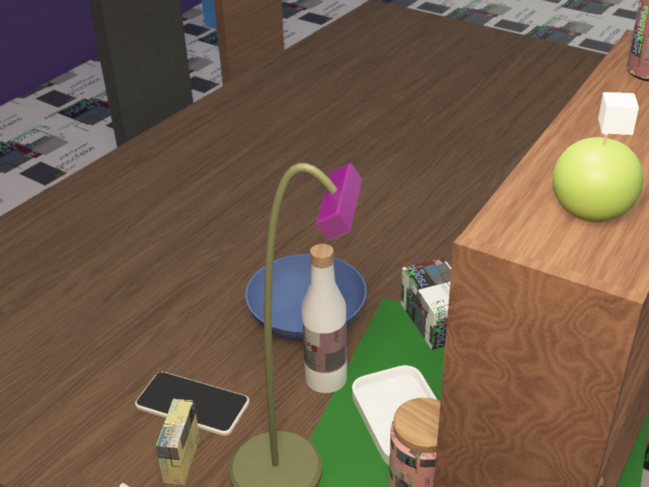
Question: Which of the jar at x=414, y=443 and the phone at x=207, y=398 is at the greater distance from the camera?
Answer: phone

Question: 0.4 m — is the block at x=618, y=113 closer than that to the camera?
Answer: No.

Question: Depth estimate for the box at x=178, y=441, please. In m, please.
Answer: 1.06

